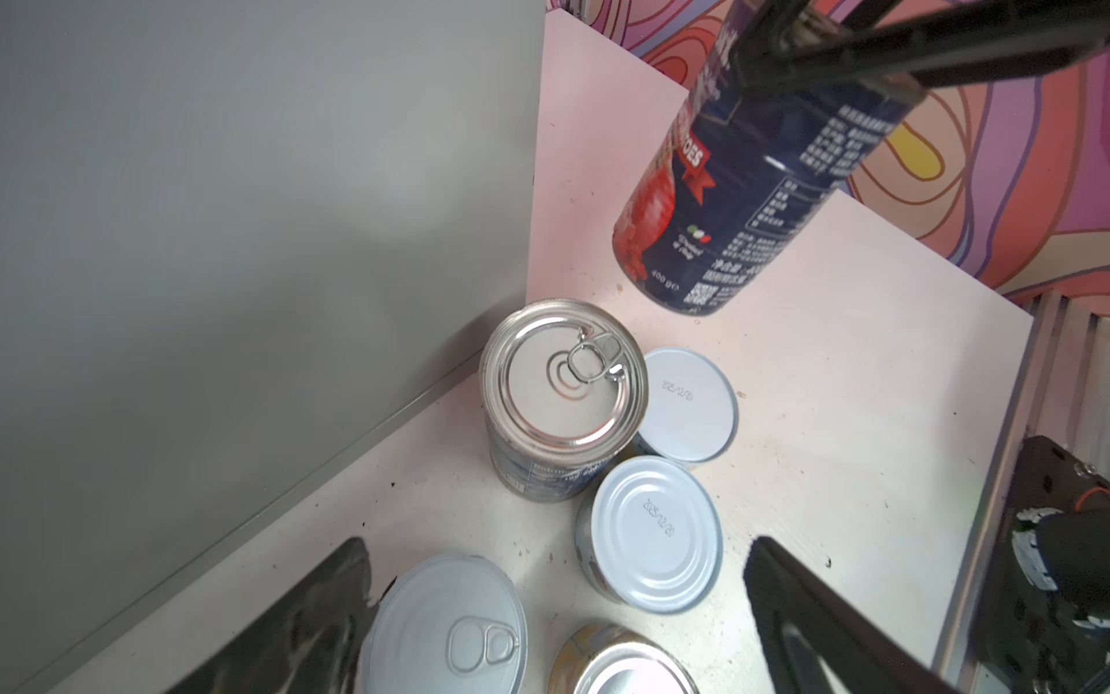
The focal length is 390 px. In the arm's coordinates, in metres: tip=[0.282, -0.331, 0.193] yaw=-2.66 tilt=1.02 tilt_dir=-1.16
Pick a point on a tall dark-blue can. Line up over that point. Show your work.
Tall dark-blue can: at (750, 198)
Going straight down, the gripper lands at: (521, 585)
Gap right in the picture: about 0.067 m
Gap up in the picture: about 0.107 m
Picture right, in the arm's axes = (cos(yaw), sin(yaw)) = (cos(-2.66), sin(-2.66)) = (-0.886, -0.463)
Picture up, in the arm's axes = (-sin(yaw), cos(yaw)) = (0.463, -0.886)
Move = gap right * picture right + gap up * picture up = 0.067 * (-0.886, -0.463) + 0.107 * (0.463, -0.886) = (-0.010, -0.126) m
Target = tip + move = (0.282, -0.331) + (-0.010, -0.126) = (0.272, -0.457) m
Distance to move = sqrt((-0.010)^2 + (-0.126)^2) = 0.126 m
Lined up before moving (within 0.02 m)? 0.126 >= 0.02, so no
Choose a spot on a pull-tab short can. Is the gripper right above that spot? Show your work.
Pull-tab short can: at (444, 631)
Going straight down, the gripper lands at: (521, 585)
Gap right in the picture: about -0.039 m
Gap up in the picture: about -0.018 m
Picture right, in the arm's axes = (cos(yaw), sin(yaw)) = (cos(-2.66), sin(-2.66)) = (-0.886, -0.463)
Picture up, in the arm's axes = (-sin(yaw), cos(yaw)) = (0.463, -0.886)
Move = gap right * picture right + gap up * picture up = -0.039 * (-0.886, -0.463) + (-0.018) * (0.463, -0.886) = (0.026, 0.034) m
Target = tip + move = (0.282, -0.331) + (0.026, 0.034) = (0.308, -0.297) m
Distance to move = sqrt(0.026^2 + 0.034^2) = 0.043 m
Lined up (within 0.02 m)? 0.043 >= 0.02, so no
